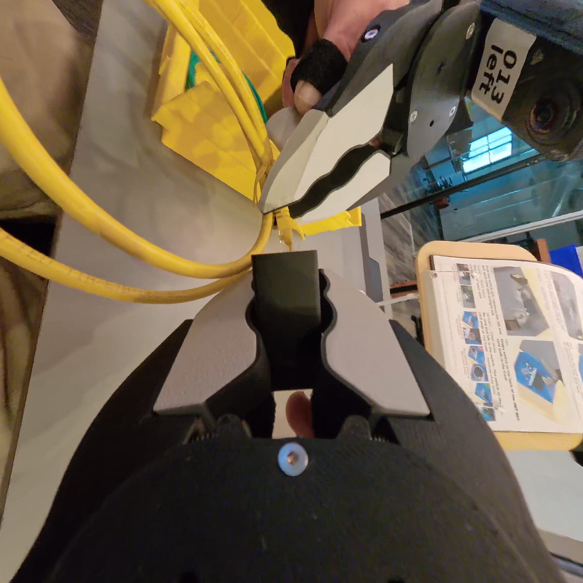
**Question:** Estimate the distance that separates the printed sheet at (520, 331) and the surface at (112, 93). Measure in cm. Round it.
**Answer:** 65 cm

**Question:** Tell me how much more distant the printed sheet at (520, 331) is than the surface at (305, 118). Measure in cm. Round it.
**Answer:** 29 cm

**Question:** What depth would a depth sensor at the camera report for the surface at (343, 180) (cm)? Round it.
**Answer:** 15 cm

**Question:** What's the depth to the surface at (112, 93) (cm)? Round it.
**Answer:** 24 cm

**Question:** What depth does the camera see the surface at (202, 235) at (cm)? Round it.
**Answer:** 29 cm

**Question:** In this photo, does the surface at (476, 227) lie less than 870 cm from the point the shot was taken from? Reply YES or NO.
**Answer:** YES

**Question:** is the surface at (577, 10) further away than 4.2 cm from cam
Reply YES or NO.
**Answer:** YES

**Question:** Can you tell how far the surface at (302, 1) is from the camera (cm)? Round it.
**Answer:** 16 cm

